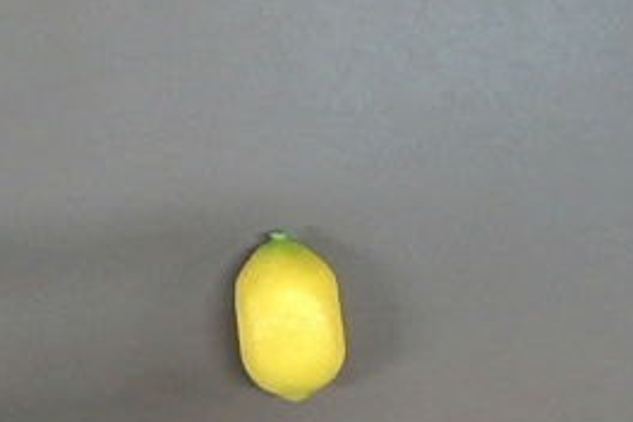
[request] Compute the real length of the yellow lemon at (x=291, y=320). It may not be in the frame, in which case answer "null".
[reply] 9.2 centimeters
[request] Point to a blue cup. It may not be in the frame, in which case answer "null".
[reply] null
